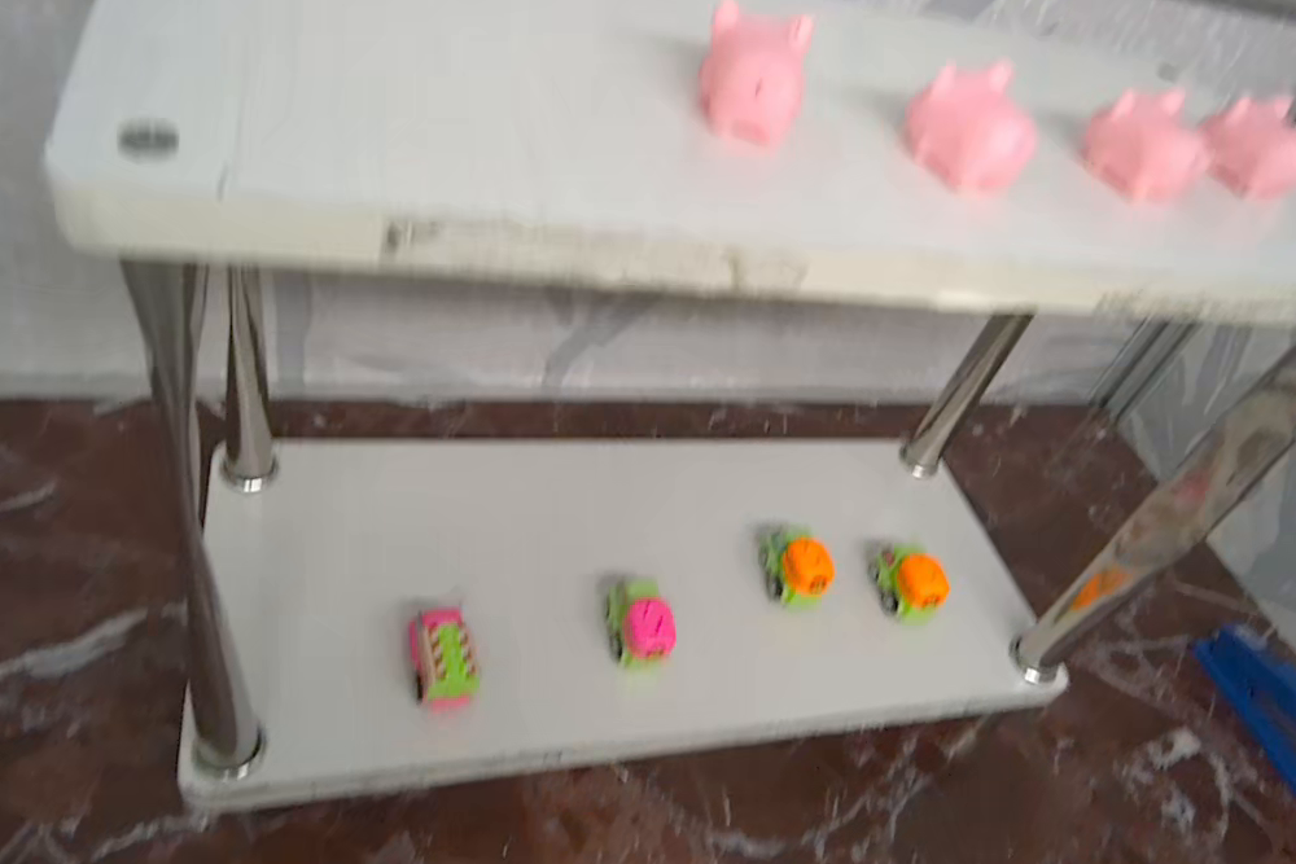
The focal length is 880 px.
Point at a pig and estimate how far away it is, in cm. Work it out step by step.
Position in the image: (967, 128)
Edges: (944, 69), (993, 190)
Apparent size = √((993 − 944)² + (190 − 69)²) = 131 px
Real size ≈ 4.2 cm
Distance = focal length × real size / apparent size = 880 × 4.2 / 131 = 28.2 cm
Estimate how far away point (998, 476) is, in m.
0.774
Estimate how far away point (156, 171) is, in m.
0.195
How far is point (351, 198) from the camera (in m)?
0.206
